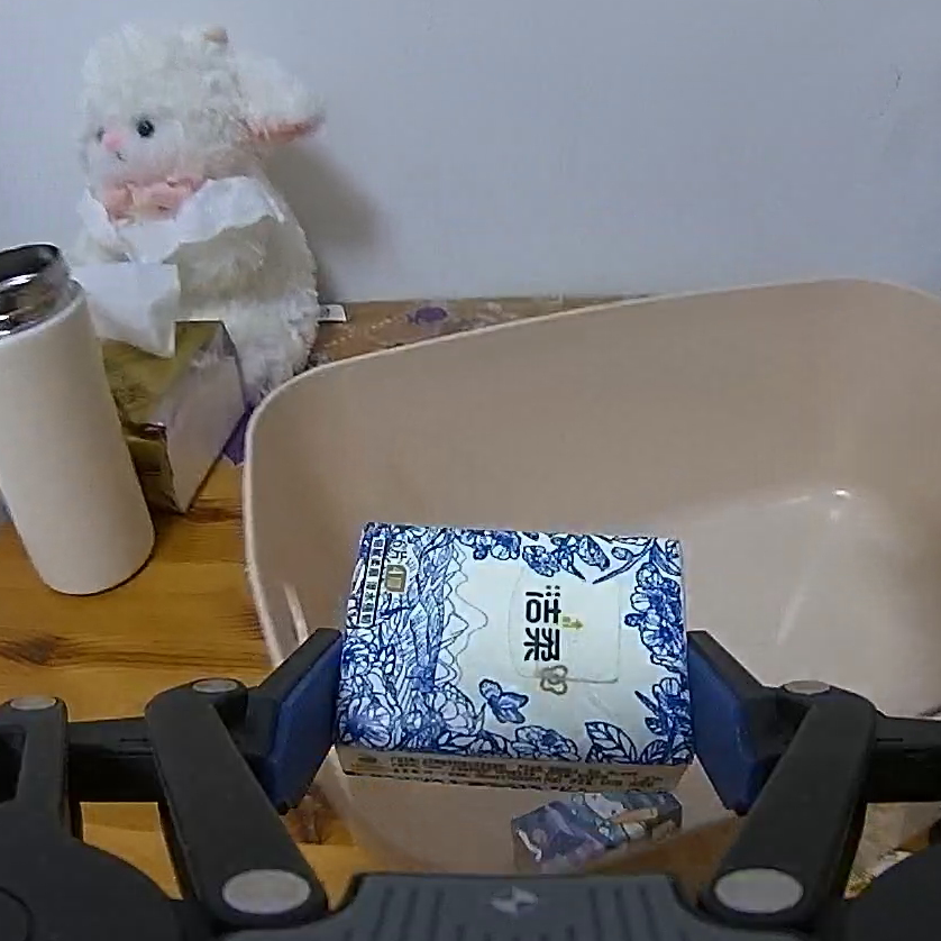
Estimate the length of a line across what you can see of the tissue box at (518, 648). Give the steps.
Real size ≈ 4.5 cm
Opposite edges: (512, 786), (524, 533)
Apparent size = √((524 − 512)² + (786 − 533)²) = 253 px
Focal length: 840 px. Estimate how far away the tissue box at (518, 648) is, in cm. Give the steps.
Depth = focal length × real size / apparent size = 840 × 4.5 / 253 = 14.9 cm
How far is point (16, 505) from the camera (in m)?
0.327
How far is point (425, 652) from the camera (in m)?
0.138
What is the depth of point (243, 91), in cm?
43.6
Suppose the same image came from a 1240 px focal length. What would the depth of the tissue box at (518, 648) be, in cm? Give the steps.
Depth = focal length × real size / apparent size = 1240 × 4.5 / 253 = 22.1 cm
